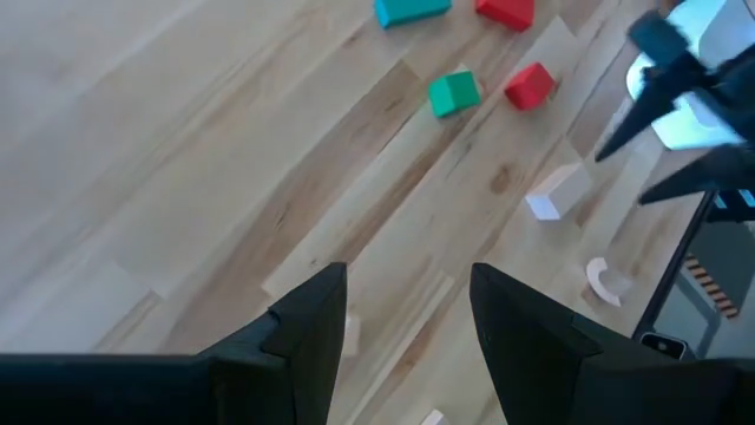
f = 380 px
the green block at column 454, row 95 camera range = 33.5 centimeters
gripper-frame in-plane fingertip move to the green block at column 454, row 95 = right by 5.4 centimeters and up by 4.1 centimeters
